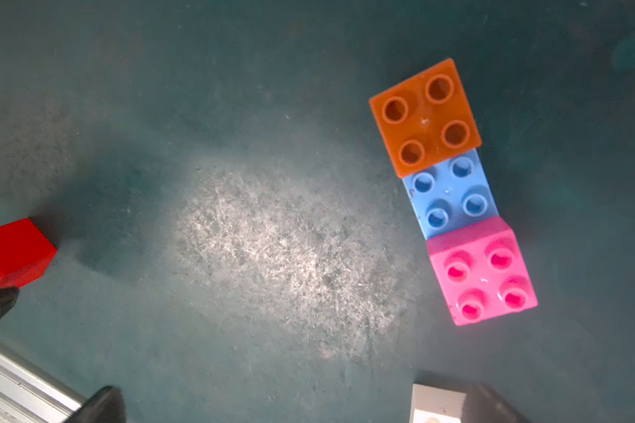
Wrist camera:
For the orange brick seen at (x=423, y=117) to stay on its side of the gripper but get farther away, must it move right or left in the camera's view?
right

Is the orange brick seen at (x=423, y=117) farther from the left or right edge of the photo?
left

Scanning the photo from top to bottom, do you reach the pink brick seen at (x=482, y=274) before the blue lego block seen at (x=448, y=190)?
no

